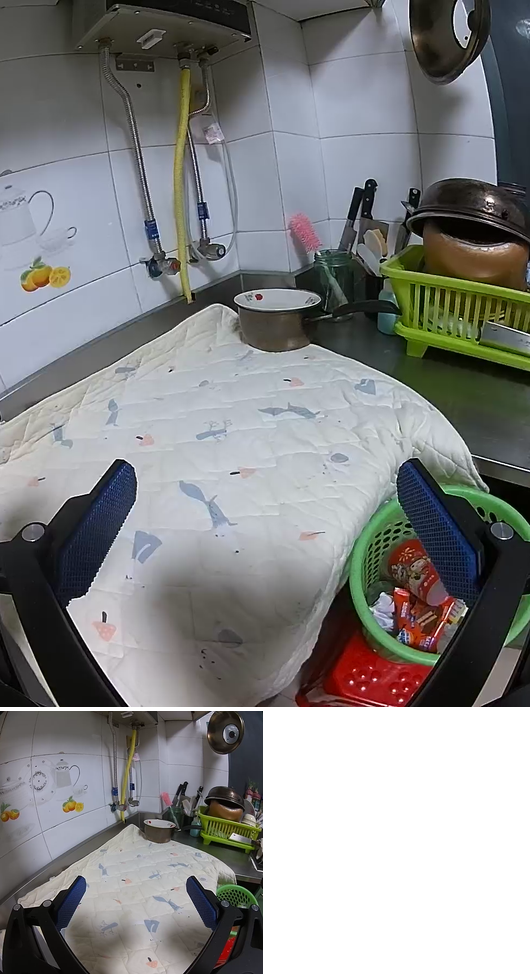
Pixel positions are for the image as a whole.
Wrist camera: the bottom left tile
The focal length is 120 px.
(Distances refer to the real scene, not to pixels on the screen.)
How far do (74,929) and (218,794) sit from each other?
837mm

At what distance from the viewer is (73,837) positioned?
0.45 m

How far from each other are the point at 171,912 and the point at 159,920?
4.5 cm

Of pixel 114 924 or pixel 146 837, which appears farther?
pixel 146 837

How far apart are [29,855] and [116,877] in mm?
324

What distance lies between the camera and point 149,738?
0.57 m

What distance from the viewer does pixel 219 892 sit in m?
0.43

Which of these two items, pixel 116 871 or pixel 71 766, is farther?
pixel 116 871

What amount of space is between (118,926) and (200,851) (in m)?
0.52

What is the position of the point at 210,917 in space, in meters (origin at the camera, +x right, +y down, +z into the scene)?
(0.053, 0.050, 0.060)

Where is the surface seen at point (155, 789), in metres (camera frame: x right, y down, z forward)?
(0.150, -0.334, 0.731)

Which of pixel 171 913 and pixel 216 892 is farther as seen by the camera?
pixel 216 892

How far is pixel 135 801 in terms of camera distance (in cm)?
67.9

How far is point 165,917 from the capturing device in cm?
29.9

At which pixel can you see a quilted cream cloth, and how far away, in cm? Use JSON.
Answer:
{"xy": [135, 893], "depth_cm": 38.8}

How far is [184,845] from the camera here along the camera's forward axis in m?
0.64

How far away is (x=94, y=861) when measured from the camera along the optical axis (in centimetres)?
51.8

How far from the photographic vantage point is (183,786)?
0.81 m
